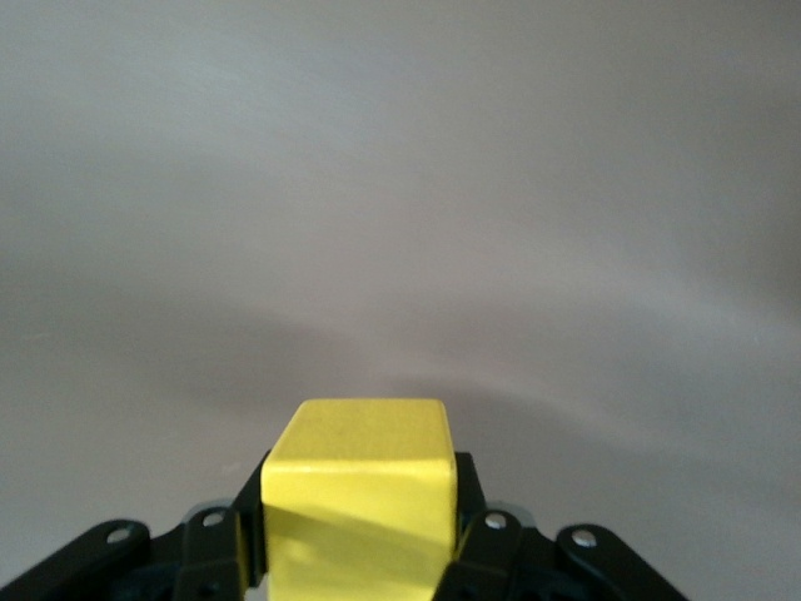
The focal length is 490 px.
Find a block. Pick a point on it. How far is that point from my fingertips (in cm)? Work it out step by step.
Where the fingertips would meet: pixel (371, 478), depth ≈ 16.4 cm
Block: pixel (361, 481), depth ≈ 11.7 cm
Ahead = object depth - fingertip depth = 11.7 - 16.4 = -4.7 cm
Right of the fingertips ≈ 0.1 cm
Down from the fingertips ≈ -1.7 cm
Straight-line distance = √(ahead² + right² + down²) = √((-4.7)² + 0.1² + (-1.7)²) = 5.0 cm
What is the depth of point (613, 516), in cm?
27.0
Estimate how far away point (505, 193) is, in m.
0.240
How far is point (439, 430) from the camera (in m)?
0.141
